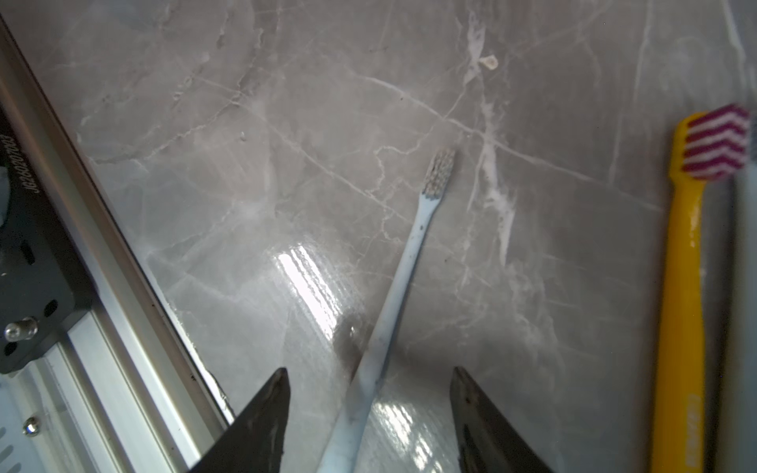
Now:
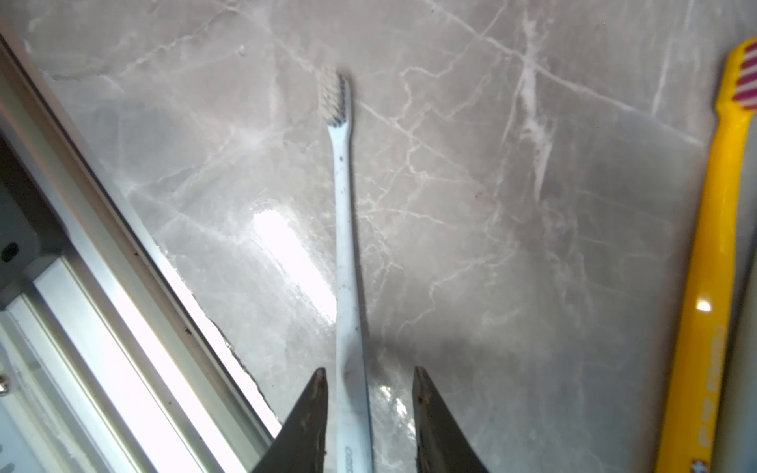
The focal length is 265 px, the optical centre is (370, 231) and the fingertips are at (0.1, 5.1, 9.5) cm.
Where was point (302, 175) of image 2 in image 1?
[290, 241]
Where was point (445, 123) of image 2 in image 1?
[415, 194]
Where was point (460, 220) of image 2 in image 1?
[431, 282]
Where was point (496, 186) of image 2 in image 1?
[464, 251]
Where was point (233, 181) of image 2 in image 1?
[232, 246]
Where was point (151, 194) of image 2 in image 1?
[165, 258]
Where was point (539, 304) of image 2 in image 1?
[512, 366]
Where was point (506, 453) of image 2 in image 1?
out of view
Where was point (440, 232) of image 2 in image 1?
[413, 293]
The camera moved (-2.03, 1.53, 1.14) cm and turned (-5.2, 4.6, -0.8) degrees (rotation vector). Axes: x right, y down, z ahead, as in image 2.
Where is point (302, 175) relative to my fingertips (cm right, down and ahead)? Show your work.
Match in image 1: (290, 241)
Lens distortion: small, but non-square pixels can throw off triangulation
Depth by eye: about 11.8 cm
Right of the camera: about -3.0 cm
Down from the camera: about -2.3 cm
Offset = (right, down, depth) - fingertips = (-3.0, -2.3, 11.8) - (0.1, 5.1, 9.5) = (-3.1, -7.4, 2.3) cm
Would closing now pinch that exact spot? no
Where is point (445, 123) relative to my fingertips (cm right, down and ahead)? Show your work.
Match in image 1: (415, 194)
Lens distortion: small
Without the rotation = (415, 194) rotated by (5.2, -4.6, 0.8) degrees = (395, 170)
Parallax in x = 395 - 445 = -50 px
Pixels from centre = 395 - 370 = 25 px
Depth = (focal length * move right - pixels from centre * move ahead) / parallax = (265 * (-2.03) - 25 * 1.14) / (-50) = (-537.95 - 28.5) / (-50) = -566.45 / (-50) = 11.3 cm
Right of the camera: about 3.2 cm
Down from the camera: about -4.3 cm
Offset = (right, down, depth) - fingertips = (3.2, -4.3, 11.3) - (0.1, 5.1, 9.5) = (3.1, -9.4, 1.8) cm
Would closing now pinch that exact spot? no
